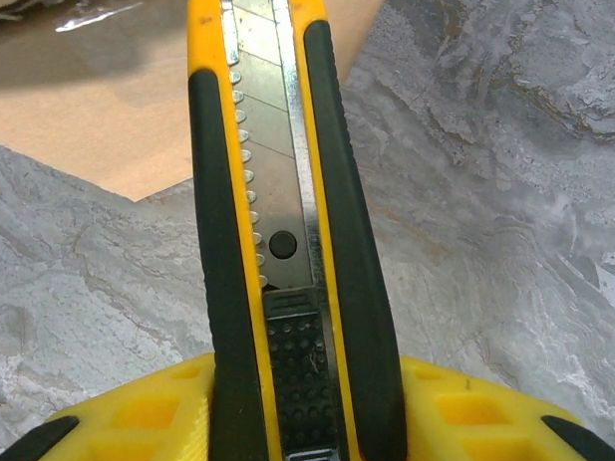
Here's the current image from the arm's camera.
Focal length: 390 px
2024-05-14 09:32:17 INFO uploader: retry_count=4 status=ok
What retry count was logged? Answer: The logged retry count was 4.
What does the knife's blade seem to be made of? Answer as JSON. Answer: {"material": "metal"}
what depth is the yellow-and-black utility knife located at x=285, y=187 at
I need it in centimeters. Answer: 7.9 cm
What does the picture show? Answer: A snap-off utility knife is seen close up between yellow gripper parts, above a grey marbled surface with a piece of brown paper or cardboard on it.
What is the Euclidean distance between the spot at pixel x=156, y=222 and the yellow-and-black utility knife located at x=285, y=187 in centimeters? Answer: 17.9 cm
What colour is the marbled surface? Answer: Mottled grey
